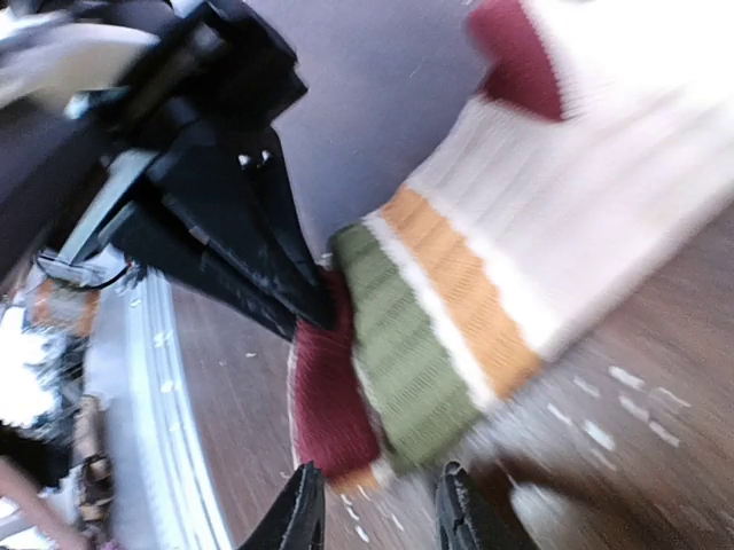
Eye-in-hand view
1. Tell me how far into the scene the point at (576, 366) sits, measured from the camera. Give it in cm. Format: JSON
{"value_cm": 8.8}
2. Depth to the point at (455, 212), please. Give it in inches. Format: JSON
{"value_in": 4.8}
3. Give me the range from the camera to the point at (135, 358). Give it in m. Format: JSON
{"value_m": 0.359}
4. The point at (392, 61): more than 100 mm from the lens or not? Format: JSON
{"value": true}
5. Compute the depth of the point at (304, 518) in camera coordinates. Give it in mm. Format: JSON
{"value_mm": 73}
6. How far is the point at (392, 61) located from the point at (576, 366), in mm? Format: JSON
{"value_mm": 159}
